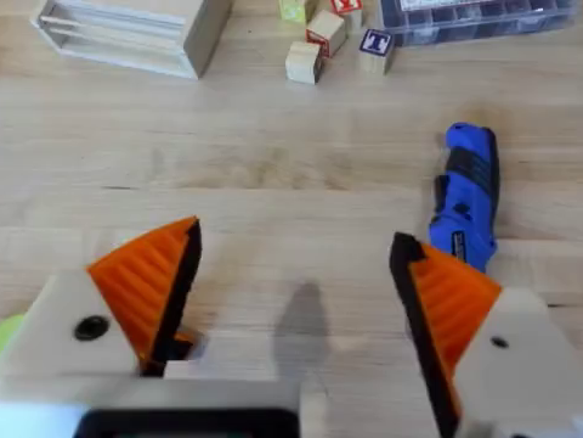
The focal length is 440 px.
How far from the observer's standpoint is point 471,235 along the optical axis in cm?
36.5

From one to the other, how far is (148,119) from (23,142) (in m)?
0.143

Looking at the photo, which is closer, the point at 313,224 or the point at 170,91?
the point at 313,224

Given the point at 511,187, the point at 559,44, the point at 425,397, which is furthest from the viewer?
the point at 559,44

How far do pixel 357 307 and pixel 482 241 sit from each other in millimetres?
119

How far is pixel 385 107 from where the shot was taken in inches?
17.89

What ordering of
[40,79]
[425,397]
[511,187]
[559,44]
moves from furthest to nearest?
[40,79] → [559,44] → [511,187] → [425,397]

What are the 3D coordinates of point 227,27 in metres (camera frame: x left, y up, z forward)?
(0.073, 0.221, 0.509)

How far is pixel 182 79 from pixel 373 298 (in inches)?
12.31

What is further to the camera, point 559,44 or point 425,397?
point 559,44

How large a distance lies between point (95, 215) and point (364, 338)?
29.1cm

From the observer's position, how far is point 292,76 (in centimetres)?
46.9

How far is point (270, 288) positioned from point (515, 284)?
21.6 centimetres

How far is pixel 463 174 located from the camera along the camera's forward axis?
1.270 feet

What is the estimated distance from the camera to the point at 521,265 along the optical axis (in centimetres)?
39.3

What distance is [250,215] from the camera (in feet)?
1.424

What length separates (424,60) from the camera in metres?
0.467

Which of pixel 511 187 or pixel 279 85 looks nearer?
pixel 511 187

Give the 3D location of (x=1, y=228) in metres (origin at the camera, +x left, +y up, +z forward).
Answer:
(0.300, -0.009, 0.460)

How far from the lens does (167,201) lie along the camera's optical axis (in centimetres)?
44.9

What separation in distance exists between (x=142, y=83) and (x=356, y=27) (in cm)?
24.5

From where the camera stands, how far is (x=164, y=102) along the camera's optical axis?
1.593ft

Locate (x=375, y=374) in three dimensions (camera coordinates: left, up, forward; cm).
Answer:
(-7.1, -13.1, 37.8)
